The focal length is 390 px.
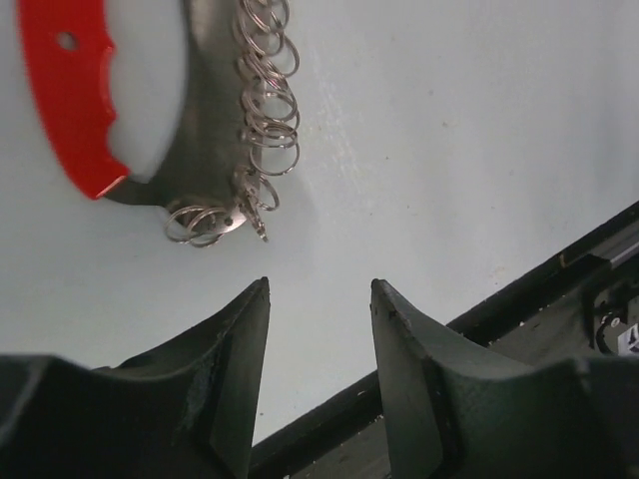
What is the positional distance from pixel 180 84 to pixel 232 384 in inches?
4.77

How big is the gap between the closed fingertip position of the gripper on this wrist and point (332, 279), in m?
0.07

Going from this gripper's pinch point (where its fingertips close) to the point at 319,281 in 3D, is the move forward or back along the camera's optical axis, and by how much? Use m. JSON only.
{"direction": "forward", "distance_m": 0.066}

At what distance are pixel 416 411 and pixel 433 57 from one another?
0.17 meters

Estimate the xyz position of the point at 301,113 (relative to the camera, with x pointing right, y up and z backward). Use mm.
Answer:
(-10, 59, -178)

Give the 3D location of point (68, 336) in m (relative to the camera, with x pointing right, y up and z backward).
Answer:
(-0.114, -0.042, -0.173)

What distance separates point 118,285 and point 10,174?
0.06 metres

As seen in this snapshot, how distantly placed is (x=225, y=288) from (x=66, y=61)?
0.369 ft

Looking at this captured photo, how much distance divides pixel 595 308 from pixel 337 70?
0.993ft

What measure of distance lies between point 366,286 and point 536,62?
0.16 metres

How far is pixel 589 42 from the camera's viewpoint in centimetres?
22.7

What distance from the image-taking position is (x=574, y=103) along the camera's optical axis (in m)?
0.24

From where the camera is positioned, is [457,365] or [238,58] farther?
[238,58]

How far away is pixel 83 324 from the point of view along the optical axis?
173 millimetres

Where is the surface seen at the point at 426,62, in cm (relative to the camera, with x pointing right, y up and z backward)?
(5.1, 8.9, -19.2)

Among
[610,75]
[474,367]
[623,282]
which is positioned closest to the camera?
[474,367]

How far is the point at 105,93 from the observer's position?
0.14 m

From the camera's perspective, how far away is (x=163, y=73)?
151 millimetres

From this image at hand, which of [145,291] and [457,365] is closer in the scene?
[457,365]

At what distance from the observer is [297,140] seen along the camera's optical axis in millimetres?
181

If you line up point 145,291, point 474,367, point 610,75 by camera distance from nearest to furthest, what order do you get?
point 474,367 < point 145,291 < point 610,75

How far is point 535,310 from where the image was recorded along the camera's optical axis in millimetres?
304

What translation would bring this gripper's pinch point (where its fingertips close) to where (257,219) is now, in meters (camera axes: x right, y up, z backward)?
(-0.030, 0.029, -0.039)

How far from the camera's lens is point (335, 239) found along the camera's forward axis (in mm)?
209

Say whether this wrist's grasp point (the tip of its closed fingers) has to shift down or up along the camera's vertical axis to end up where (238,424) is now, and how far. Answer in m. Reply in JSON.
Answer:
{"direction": "down", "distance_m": 0.028}

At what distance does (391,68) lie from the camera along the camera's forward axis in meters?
0.19

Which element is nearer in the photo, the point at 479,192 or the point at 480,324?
the point at 479,192
